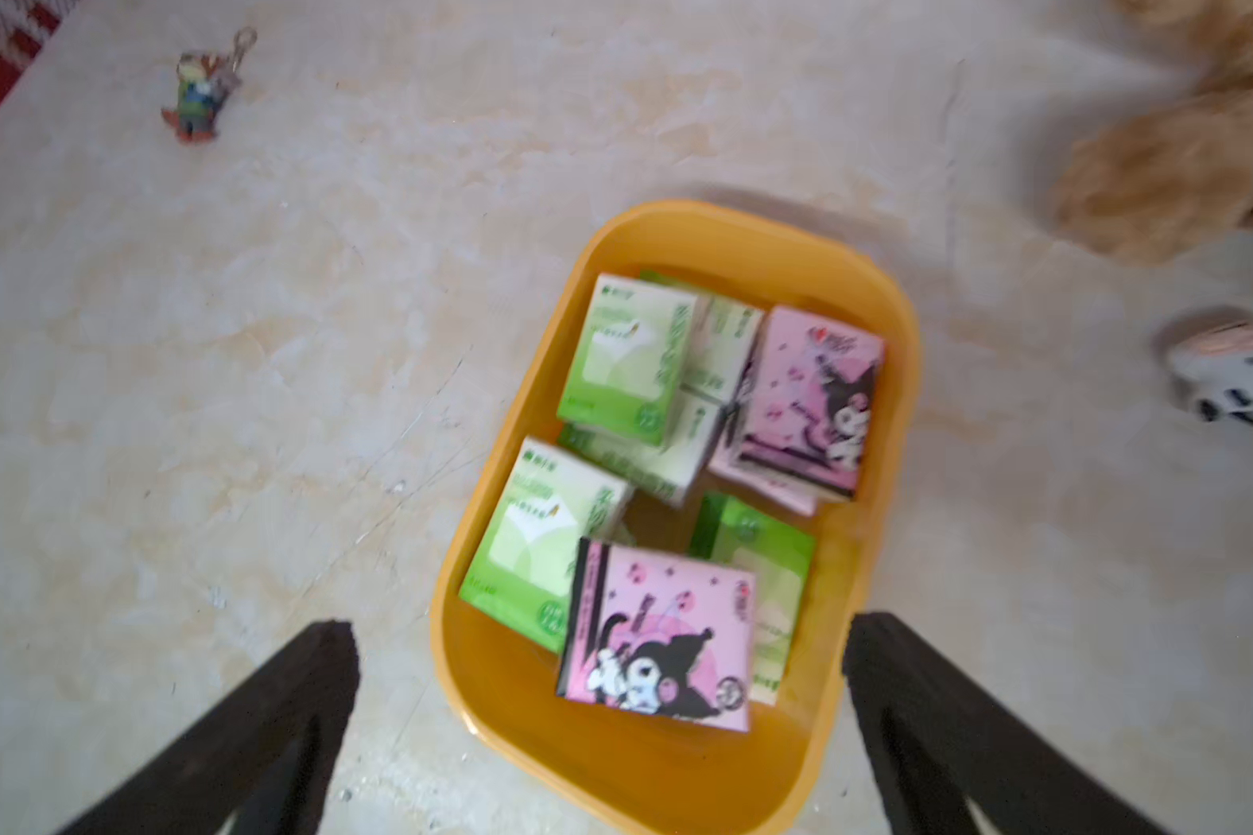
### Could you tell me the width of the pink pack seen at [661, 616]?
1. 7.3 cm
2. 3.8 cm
1

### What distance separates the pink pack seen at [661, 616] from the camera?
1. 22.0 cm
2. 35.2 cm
1

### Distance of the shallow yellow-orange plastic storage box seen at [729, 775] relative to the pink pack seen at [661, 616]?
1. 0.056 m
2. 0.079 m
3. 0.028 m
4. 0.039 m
2

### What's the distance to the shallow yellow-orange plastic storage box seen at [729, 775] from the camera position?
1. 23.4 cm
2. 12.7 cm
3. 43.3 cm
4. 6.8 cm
1

